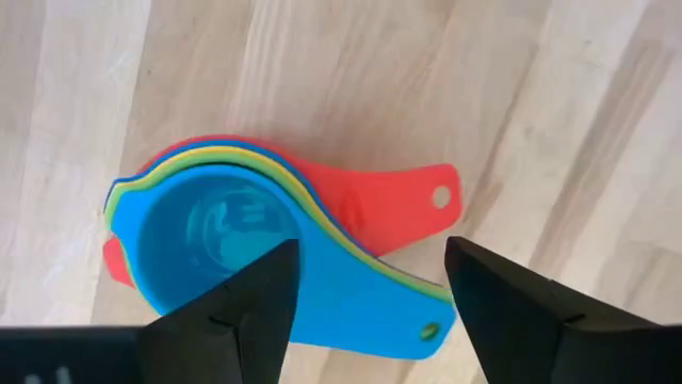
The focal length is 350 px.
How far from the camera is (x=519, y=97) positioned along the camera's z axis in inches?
7.09

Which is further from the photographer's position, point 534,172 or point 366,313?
point 534,172

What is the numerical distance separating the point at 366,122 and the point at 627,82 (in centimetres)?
14.0

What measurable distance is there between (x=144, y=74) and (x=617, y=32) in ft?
0.79

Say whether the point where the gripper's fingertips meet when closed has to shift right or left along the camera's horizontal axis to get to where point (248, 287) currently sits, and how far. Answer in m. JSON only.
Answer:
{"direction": "left", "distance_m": 0.030}

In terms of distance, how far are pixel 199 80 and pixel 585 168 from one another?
0.21 metres

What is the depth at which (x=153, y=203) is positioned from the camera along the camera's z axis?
115 millimetres

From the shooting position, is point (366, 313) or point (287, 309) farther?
point (366, 313)

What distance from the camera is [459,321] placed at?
20.5 centimetres

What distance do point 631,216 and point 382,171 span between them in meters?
0.15

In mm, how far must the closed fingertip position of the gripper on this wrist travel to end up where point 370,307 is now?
25

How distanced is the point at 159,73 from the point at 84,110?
0.04 meters

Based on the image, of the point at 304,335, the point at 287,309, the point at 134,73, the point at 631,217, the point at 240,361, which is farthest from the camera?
the point at 631,217

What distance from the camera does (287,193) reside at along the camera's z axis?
0.373 ft

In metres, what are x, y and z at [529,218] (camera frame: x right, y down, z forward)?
(0.105, 0.013, 0.194)

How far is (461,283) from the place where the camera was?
94 millimetres

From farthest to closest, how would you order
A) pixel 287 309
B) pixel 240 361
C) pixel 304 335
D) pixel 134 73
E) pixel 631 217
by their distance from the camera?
pixel 631 217 → pixel 134 73 → pixel 304 335 → pixel 287 309 → pixel 240 361

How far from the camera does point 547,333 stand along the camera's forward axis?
0.06 meters

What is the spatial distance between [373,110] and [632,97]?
0.14 m

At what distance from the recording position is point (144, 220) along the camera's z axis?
0.381 feet

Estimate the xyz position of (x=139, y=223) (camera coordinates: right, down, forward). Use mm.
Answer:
(-69, 9, 116)

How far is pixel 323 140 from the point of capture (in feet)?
0.59

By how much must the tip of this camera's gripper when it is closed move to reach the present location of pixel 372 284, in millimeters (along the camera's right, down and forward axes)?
(0, 12, 12)

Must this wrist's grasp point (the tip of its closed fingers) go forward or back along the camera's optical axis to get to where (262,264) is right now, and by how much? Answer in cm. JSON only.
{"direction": "back", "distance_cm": 2.6}

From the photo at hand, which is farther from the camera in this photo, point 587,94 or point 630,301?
point 630,301

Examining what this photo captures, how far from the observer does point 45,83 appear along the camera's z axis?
0.558 feet

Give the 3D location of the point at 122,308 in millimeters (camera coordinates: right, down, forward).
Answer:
(-128, 65, 197)
